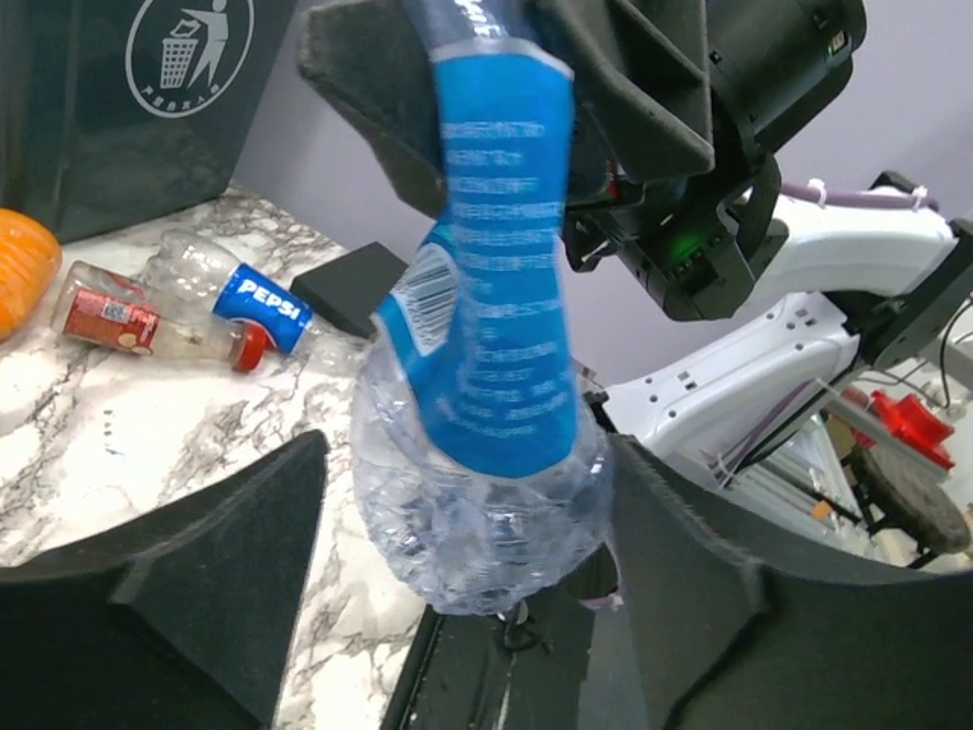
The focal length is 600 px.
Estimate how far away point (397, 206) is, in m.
0.723
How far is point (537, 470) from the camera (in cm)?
10.3
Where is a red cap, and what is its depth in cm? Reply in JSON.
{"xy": [254, 335], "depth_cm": 50.6}
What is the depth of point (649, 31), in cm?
13.1
